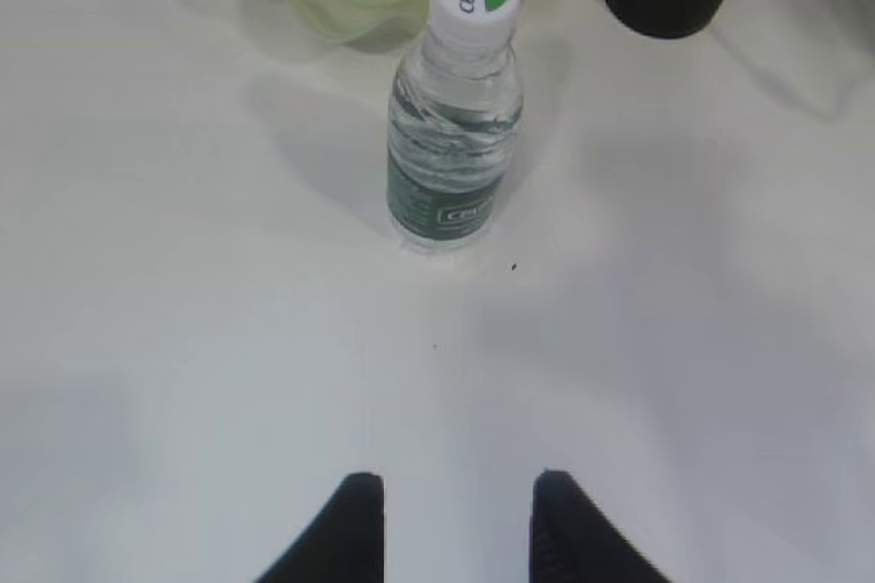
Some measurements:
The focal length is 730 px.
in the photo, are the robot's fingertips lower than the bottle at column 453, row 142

yes

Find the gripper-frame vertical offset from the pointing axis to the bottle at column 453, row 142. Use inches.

up by 1.4

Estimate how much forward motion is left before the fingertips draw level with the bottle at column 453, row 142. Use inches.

8.6

